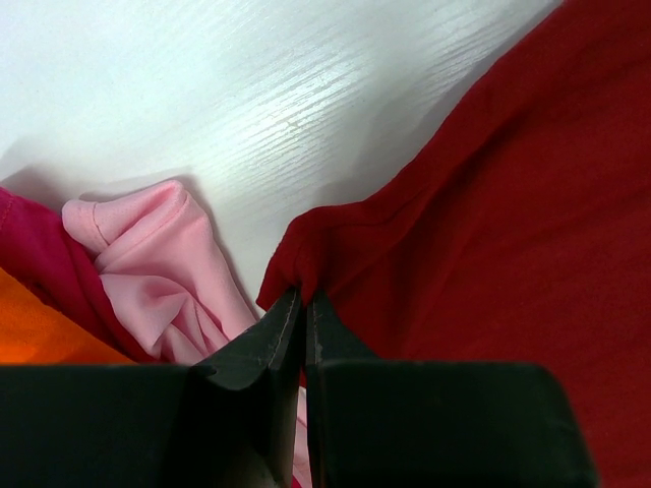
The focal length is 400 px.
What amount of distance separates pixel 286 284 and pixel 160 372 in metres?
0.115

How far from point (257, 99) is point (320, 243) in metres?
0.062

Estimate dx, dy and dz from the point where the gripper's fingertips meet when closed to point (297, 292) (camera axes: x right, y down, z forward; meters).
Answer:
(-0.003, -0.003, -0.013)

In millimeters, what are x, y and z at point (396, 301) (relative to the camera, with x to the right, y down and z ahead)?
(32, 22, 171)

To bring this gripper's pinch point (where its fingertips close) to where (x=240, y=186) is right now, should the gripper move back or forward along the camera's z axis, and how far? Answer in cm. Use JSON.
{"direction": "forward", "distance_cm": 2.1}

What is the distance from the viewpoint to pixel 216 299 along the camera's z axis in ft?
0.609

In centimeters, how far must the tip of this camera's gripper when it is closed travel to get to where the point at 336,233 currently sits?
2.7

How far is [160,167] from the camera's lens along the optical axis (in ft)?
0.565

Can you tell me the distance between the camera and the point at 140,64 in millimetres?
156

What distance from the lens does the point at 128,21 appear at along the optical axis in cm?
15.0

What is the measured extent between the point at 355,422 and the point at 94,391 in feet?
0.072

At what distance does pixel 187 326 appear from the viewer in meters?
0.183

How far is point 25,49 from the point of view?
0.527 feet

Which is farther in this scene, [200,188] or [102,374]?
[200,188]

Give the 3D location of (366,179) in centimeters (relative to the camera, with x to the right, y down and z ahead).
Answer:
(1.8, -2.9, 16.1)

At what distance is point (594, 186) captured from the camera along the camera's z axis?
15.0 centimetres

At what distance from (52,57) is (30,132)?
0.119ft

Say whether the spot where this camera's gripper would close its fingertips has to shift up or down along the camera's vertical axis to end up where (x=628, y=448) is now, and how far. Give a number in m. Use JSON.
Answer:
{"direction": "down", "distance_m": 0.078}

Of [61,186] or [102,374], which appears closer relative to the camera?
[102,374]

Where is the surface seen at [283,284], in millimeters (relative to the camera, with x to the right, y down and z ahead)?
(-14, 13, 151)

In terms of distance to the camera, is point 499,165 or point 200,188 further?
point 200,188

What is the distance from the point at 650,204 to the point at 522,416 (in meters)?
0.163

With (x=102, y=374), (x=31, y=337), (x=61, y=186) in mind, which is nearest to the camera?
(x=102, y=374)

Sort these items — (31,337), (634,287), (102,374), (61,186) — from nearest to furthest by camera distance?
1. (102,374)
2. (31,337)
3. (634,287)
4. (61,186)

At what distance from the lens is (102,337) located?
6.55 inches

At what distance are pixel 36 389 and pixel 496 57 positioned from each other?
6.09 inches

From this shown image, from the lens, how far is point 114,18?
0.151m
